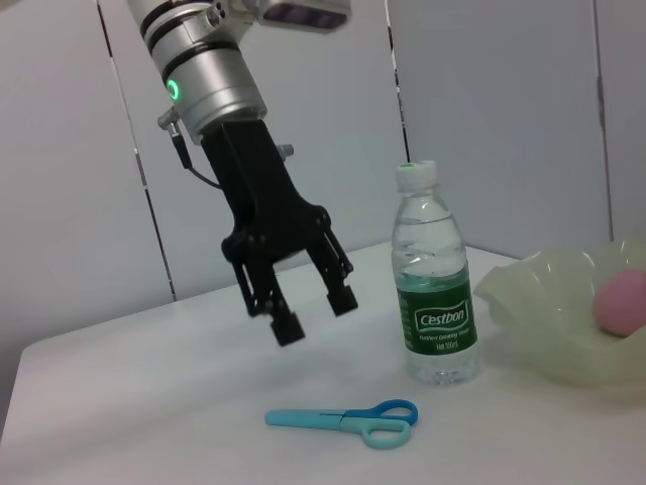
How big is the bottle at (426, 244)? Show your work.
Physical size ≈ 17.9 cm
Edges: (415, 163), (447, 384)
Size in the image = √((447 − 415)² + (384 − 163)²) = 223 px
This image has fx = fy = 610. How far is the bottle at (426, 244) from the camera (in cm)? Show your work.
Depth = focal length × physical size / size in the image = 610 × 17.9 / 223 = 49.0 cm
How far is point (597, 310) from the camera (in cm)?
53.3
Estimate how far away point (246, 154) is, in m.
0.408
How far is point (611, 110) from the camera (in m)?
0.587
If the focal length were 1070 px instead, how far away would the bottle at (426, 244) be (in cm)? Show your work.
Depth = focal length × physical size / size in the image = 1070 × 17.9 / 223 = 85.9 cm
